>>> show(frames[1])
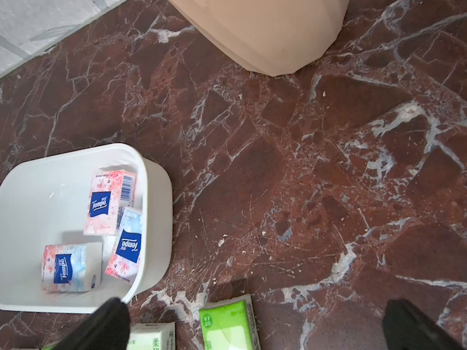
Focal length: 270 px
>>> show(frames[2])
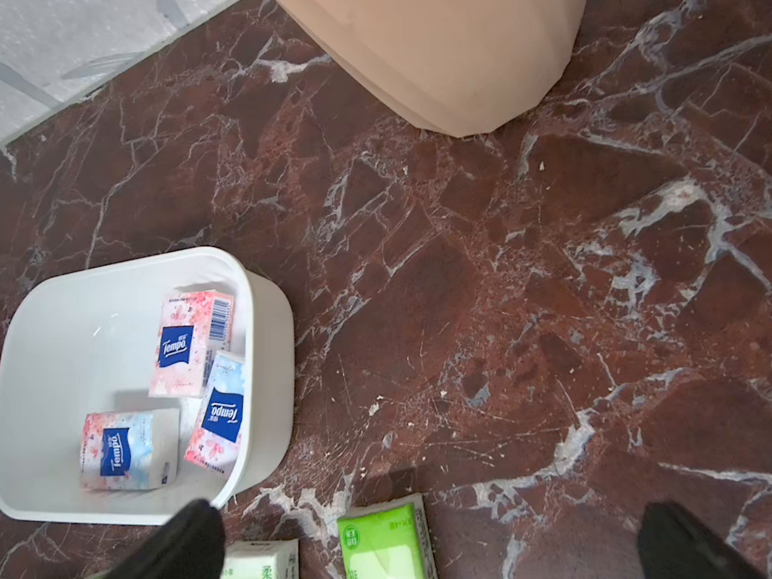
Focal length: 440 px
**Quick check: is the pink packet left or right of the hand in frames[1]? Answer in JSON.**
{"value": "left"}

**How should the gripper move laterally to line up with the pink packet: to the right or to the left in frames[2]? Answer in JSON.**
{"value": "left"}

